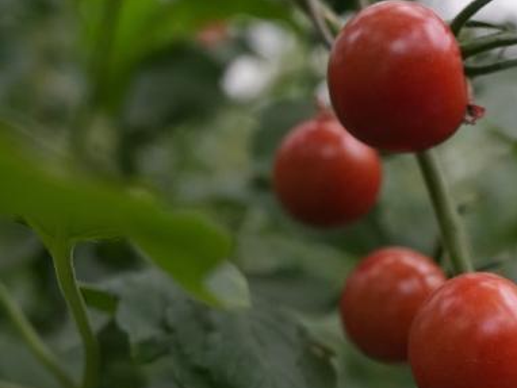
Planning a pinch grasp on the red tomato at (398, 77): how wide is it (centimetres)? Around 2.5cm, I'd say.
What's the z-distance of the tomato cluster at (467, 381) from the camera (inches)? The tomato cluster at (467, 381) sits about 11.3in away.
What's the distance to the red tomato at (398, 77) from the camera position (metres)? Around 0.293m.
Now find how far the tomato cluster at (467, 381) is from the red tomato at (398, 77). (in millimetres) It comes to 58mm.
